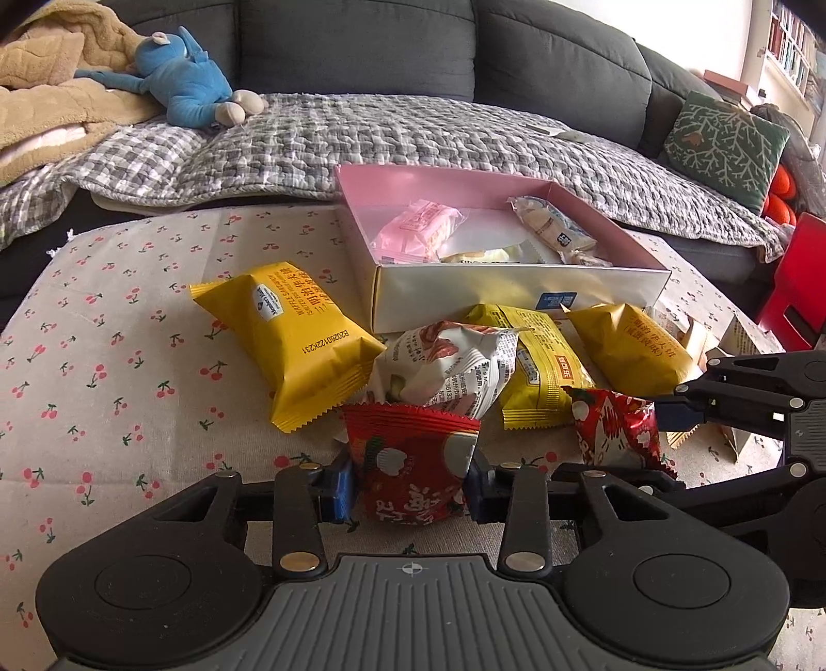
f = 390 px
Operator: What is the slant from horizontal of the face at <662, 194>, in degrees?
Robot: 28
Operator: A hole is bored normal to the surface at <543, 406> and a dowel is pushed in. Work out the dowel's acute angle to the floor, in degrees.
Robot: 39
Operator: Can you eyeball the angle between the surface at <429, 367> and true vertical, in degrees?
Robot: 52
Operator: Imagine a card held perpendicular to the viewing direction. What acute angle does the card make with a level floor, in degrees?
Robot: 49
